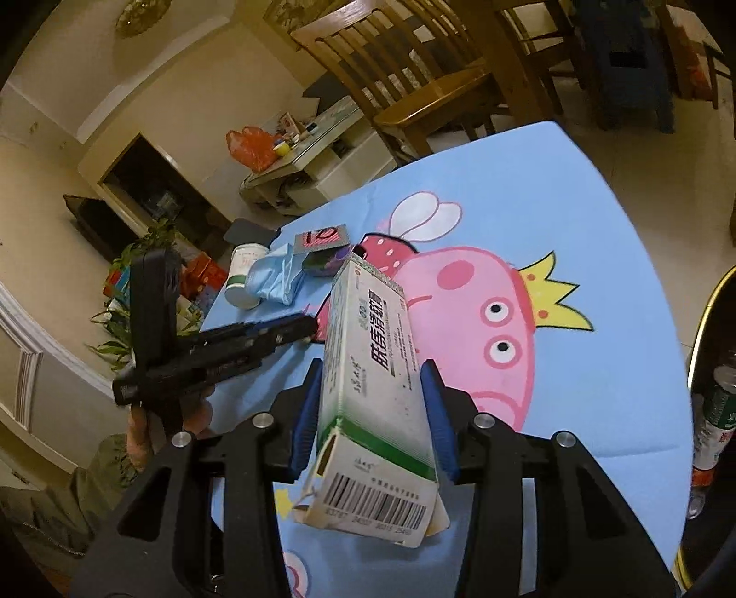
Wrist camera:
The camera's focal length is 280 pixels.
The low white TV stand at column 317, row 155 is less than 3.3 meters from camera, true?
Yes
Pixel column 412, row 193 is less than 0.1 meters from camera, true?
No
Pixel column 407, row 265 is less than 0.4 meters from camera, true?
Yes
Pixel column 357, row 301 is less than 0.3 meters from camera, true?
Yes
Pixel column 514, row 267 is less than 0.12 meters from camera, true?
No
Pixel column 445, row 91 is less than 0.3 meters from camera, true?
No
